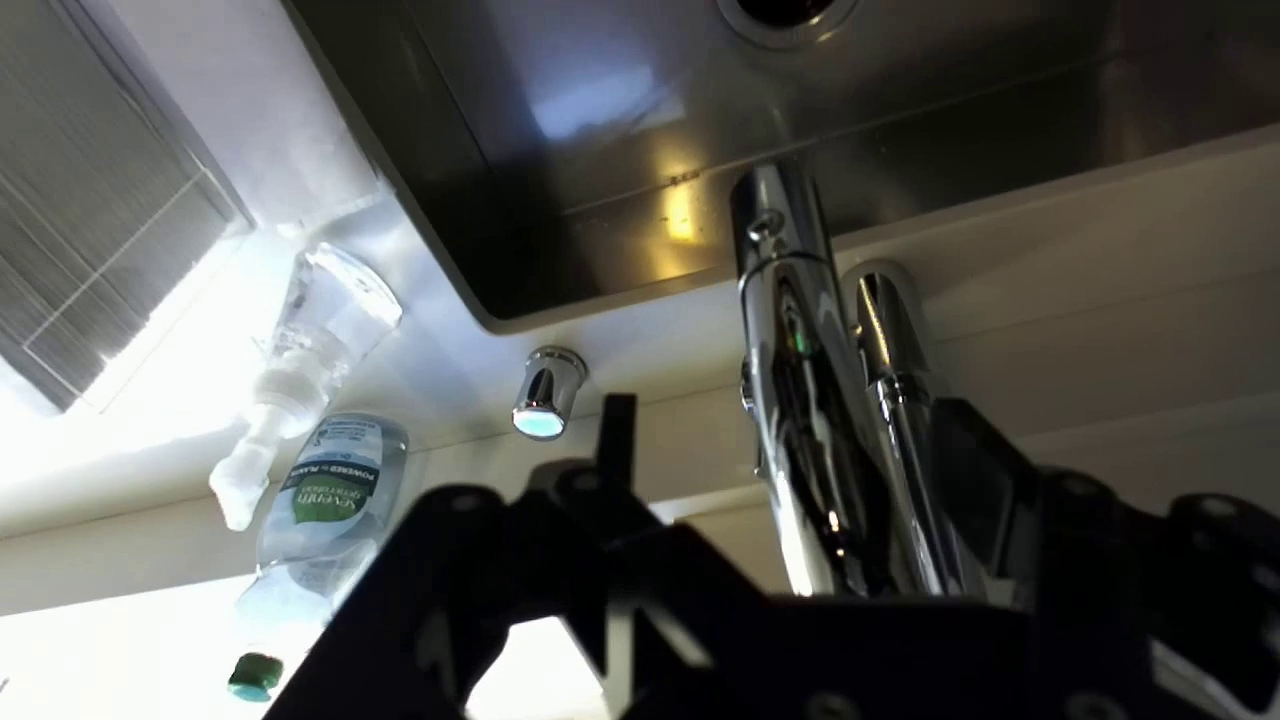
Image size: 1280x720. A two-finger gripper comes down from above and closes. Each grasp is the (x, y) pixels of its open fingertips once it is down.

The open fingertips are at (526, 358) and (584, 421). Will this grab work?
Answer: Yes

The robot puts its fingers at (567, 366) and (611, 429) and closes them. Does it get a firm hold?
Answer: No

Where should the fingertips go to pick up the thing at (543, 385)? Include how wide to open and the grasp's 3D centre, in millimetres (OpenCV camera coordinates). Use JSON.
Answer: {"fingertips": [[505, 385], [586, 400]], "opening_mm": 62, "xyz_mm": [-75, 22, 554]}

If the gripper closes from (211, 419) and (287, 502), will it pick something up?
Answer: Yes

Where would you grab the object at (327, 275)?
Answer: [[202, 457], [310, 445]]

